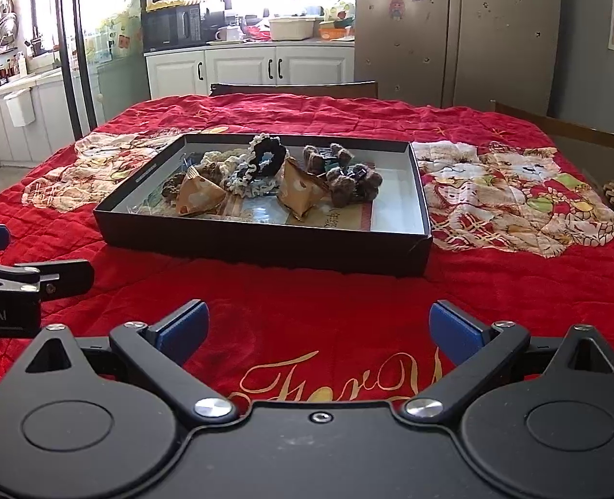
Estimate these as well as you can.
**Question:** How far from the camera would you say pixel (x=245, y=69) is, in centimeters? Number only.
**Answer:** 183.8

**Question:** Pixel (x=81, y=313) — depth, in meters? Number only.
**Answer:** 0.255

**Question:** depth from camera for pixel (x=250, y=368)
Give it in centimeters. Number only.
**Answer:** 22.3

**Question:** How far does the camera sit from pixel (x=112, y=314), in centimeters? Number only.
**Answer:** 25.9

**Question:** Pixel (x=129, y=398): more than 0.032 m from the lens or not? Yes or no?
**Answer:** Yes.

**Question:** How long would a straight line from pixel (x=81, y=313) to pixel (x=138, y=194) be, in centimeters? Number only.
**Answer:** 17.6

